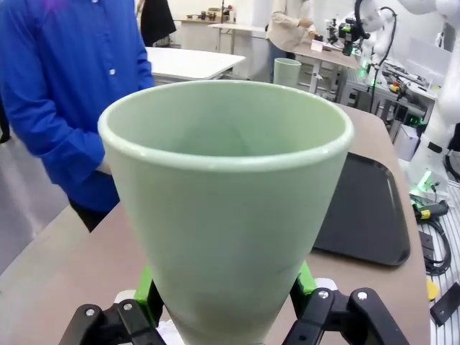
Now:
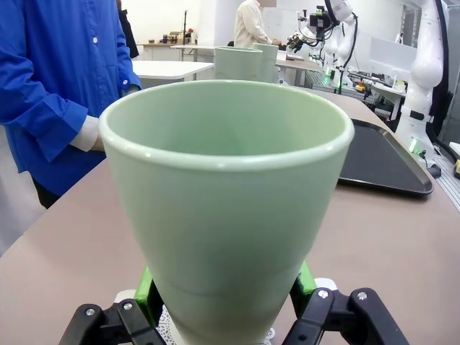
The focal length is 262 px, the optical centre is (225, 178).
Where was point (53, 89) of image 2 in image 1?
[77, 123]
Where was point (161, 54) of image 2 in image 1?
[198, 31]
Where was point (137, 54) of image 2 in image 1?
[174, 29]
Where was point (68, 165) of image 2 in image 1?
[94, 185]
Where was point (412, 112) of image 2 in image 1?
[431, 143]
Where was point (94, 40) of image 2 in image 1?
[112, 71]
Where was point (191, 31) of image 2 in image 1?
[230, 8]
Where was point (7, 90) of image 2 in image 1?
[34, 132]
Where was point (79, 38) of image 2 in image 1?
[97, 73]
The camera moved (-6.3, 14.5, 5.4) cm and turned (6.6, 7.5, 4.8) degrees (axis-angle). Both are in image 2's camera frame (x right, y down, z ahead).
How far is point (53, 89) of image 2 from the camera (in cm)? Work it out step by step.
Same point in image 1: (77, 123)
Lens distortion: too large to triangulate
Depth ≈ 43.4 cm
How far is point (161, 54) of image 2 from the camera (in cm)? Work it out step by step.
Same point in image 1: (198, 31)
Lens distortion: too large to triangulate
Depth ≈ 399.0 cm
